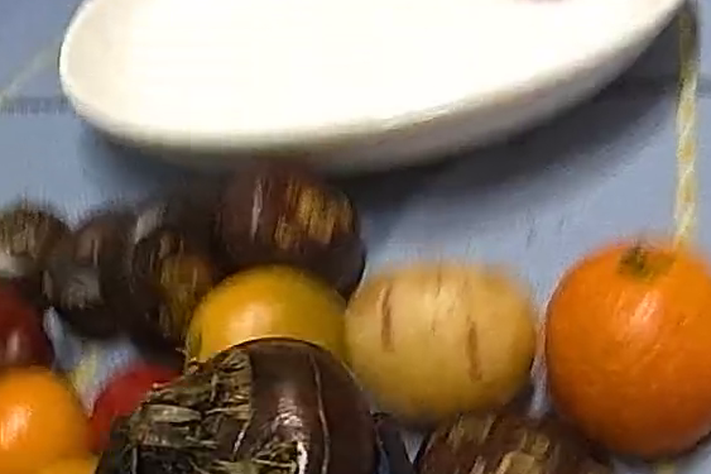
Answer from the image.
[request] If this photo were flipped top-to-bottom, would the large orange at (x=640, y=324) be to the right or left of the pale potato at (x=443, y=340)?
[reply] Right
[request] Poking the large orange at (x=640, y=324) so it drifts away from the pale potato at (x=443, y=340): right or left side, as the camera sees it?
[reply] Left
